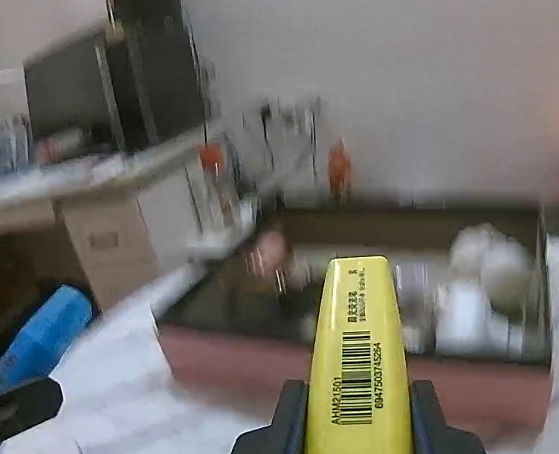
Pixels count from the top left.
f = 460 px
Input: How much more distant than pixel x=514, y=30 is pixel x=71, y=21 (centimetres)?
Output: 51.6
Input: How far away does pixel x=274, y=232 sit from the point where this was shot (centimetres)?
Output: 49.1
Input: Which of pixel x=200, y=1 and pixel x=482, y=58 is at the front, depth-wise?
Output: pixel x=482, y=58
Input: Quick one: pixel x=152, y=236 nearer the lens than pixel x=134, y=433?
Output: nope
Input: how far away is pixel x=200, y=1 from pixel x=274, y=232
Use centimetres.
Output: 121.1
